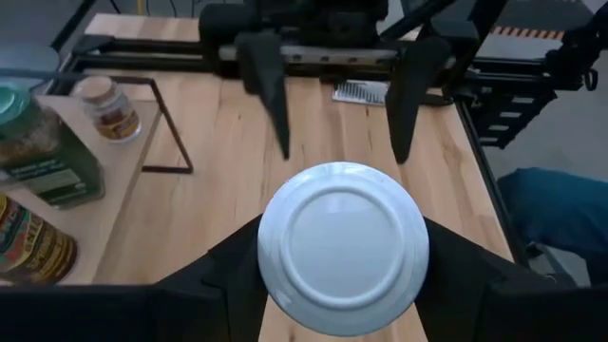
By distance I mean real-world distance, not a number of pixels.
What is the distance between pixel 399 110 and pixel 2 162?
0.271m

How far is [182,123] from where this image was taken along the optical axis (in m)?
0.530

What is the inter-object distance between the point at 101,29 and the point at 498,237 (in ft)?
2.803

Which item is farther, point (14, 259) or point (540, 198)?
point (540, 198)

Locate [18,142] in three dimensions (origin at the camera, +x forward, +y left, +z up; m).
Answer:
(0.206, 0.195, 0.022)

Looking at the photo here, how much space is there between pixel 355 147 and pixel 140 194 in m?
0.346

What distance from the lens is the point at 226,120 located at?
0.540 metres

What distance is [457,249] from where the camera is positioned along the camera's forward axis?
0.073 m

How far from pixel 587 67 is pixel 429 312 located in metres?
0.803

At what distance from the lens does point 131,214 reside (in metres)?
0.432

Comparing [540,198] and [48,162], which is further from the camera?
[540,198]

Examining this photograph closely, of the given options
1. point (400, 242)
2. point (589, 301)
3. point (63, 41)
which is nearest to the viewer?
point (589, 301)

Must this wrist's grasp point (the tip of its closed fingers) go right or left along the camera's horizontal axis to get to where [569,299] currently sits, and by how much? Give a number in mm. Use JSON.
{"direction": "right", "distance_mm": 25}

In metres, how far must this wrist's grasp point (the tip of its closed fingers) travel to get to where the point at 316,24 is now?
0.154

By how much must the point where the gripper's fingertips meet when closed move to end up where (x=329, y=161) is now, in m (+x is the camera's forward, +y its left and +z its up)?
(0.397, -0.027, 0.040)

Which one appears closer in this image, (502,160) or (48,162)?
(48,162)

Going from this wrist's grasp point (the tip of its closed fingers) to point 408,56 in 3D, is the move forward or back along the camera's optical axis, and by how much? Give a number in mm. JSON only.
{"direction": "forward", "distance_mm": 91}

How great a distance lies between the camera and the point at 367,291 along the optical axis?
0.075 m

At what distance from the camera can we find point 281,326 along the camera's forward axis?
1.206 ft

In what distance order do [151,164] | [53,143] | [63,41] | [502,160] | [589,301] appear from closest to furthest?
[589,301], [53,143], [151,164], [502,160], [63,41]

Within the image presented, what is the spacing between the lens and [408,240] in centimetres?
7.9

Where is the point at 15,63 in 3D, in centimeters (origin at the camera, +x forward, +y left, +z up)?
(164.4, 156.8, 59.8)

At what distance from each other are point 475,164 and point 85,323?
1.912 ft

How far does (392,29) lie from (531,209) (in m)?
0.457

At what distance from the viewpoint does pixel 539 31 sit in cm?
213.9

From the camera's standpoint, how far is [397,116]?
20.2 centimetres

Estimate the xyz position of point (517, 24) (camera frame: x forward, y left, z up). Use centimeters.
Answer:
(217.7, -151.0, 107.2)
